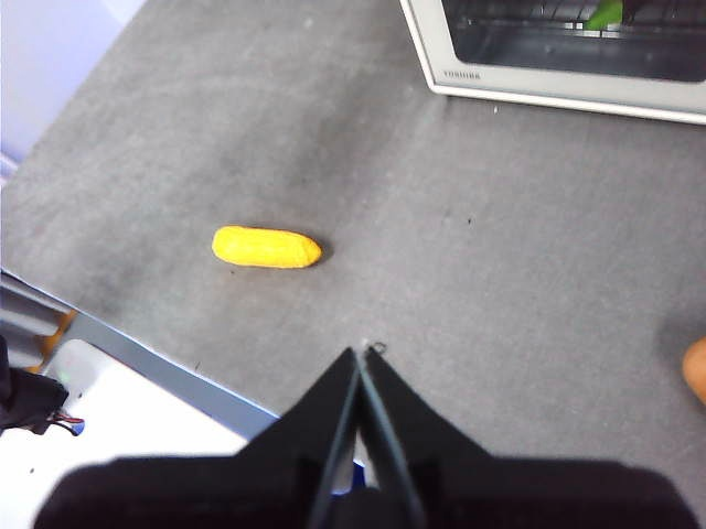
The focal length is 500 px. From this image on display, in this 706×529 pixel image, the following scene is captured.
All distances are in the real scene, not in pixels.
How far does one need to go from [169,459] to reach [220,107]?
2.346 feet

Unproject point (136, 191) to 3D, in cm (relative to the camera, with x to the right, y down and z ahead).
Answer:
(-31.3, -9.9, 69.2)

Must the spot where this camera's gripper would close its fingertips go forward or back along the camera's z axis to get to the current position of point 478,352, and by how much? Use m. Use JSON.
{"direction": "forward", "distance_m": 0.308}

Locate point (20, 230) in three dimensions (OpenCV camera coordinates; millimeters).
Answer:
(-508, -48, 744)

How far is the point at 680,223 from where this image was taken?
42.8 cm

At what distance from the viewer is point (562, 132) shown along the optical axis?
0.504 m

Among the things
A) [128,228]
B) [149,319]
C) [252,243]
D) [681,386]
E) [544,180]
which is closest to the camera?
[681,386]

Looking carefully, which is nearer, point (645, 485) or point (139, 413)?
point (645, 485)

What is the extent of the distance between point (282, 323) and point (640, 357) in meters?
0.330

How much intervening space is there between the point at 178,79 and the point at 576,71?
1.911 ft

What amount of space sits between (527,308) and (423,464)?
397mm

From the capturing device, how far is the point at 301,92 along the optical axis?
66.3cm

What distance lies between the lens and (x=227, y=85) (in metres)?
0.721

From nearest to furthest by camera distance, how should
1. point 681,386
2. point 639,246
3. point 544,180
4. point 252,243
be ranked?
point 681,386 → point 639,246 → point 544,180 → point 252,243

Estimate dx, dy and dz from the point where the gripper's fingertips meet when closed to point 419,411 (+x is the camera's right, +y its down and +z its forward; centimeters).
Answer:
(1.1, 0.3, -3.9)

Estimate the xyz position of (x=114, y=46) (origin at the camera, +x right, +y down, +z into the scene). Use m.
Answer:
(-0.434, -0.379, 0.875)

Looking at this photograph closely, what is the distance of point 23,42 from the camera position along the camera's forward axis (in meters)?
1.282

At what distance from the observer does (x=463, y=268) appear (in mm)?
479

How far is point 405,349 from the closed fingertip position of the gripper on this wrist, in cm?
34.0

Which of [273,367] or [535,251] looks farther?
[273,367]

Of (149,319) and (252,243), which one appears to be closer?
(252,243)

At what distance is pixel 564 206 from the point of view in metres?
0.470

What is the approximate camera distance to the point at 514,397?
41.6cm

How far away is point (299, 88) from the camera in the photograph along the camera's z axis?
66.8 cm

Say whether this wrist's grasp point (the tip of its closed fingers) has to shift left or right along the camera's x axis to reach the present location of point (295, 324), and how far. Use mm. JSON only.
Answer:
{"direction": "left", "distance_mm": 70}

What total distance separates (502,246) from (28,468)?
0.560 meters

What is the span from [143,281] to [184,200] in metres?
0.118
